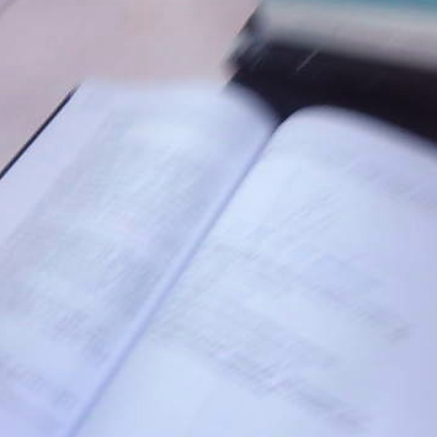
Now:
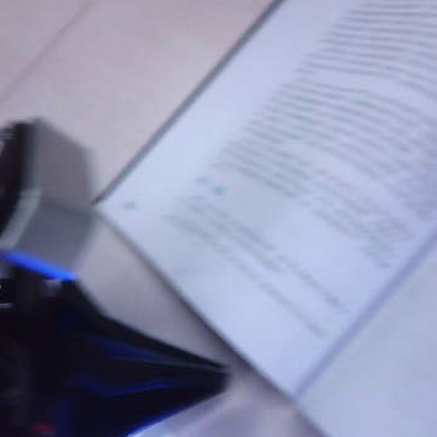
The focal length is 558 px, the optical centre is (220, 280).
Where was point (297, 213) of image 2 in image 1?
[30, 327]
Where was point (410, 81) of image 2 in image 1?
[111, 217]
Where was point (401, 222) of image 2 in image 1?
[112, 324]
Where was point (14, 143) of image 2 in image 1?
moved
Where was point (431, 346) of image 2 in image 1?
[135, 417]
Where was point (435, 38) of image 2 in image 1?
[127, 184]
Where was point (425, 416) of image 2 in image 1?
out of view
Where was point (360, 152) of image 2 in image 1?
[77, 273]
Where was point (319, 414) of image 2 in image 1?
out of view
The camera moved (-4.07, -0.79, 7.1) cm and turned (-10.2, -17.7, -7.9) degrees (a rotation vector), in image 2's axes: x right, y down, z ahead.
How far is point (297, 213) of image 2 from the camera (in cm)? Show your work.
In image 1: (30, 327)
Lens distortion: small
Without the rotation = (30, 327) rotated by (10.2, 17.7, 7.9) degrees = (211, 213)
Shift in x = 211 − 297 = -86 px
Pixels from centre = 211 − 220 = -9 px
Depth = (focal length × move right − pixels from centre × move ahead) ÷ shift = (558 × (-4.07) − (-9) × 7.1) ÷ (-86) = (-2271.06 − (-63.9)) ÷ (-86) = -2207.16 ÷ (-86) = 25.7 cm
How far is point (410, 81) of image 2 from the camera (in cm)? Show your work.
In image 1: (111, 217)
Lens distortion: small
Without the rotation = (111, 217) rotated by (10.2, 17.7, 7.9) degrees = (301, 111)
Shift in x = 301 − 410 = -109 px
Pixels from centre = 301 − 220 = 81 px
Depth = (focal length × move right − pixels from centre × move ahead) ÷ shift = (558 × (-4.07) − 81 × 7.1) ÷ (-109) = (-2271.06 − 575.1) ÷ (-109) = -2846.16 ÷ (-109) = 26.1 cm
